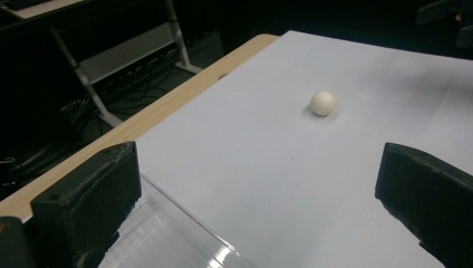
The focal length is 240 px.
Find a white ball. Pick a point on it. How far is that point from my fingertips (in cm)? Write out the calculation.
Where the fingertips would meet: at (257, 150), depth ≈ 11.4 cm
White ball: at (324, 103), depth ≈ 38.8 cm
Forward = object depth - fingertip depth = 38.8 - 11.4 = 27.4 cm
Right of the fingertips ≈ 13.1 cm
Down from the fingertips ≈ -5.7 cm
Distance = √(forward² + right² + down²) = √(27.4² + 13.1² + (-5.7)²) = 30.9 cm
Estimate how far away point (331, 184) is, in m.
0.318
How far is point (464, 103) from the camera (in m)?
0.390
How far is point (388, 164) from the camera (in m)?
0.071
